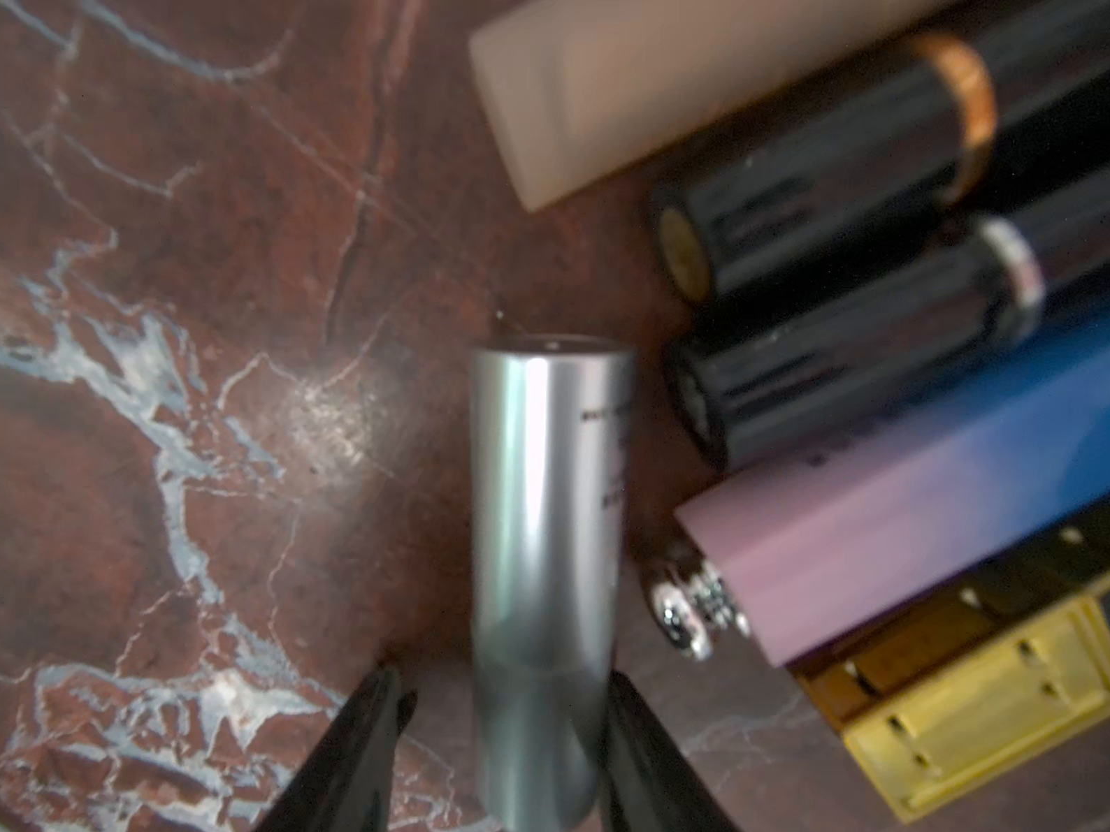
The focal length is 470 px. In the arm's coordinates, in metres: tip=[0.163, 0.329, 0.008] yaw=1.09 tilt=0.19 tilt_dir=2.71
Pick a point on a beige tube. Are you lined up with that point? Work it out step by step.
Beige tube: at (598, 77)
Where the gripper would land: (494, 689)
Error right in the image ≈ 0.011 m
Error up in the image ≈ 0.095 m
Image right, in the arm's axes = (cos(yaw), sin(yaw)) = (cos(1.09), sin(1.09)) = (0.462, 0.887)
Image up, in the arm's axes = (-sin(yaw), cos(yaw)) = (-0.887, 0.462)
Move = error right · image right + error up · image up = 0.011 · (0.462, 0.887) + 0.095 · (-0.887, 0.462) = (-0.079, 0.054) m
New position = tip + move = (0.163, 0.329) + (-0.079, 0.054) = (0.084, 0.383) m
Distance to move = √((-0.079)² + 0.054²) = 0.096 m
Lined up (within 0.02 m)? 0.096 ≥ 0.02, so no
